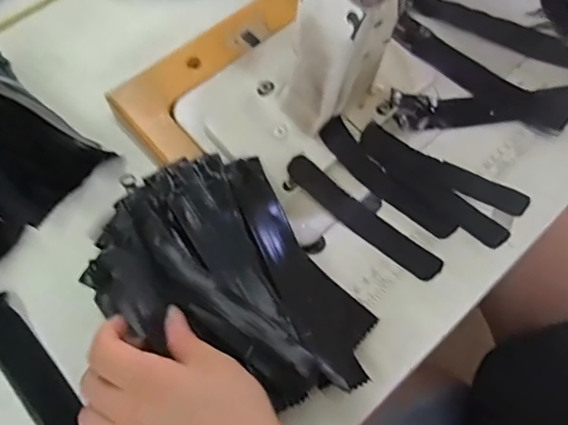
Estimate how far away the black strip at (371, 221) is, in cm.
42.5
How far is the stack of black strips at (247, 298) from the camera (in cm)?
38.0
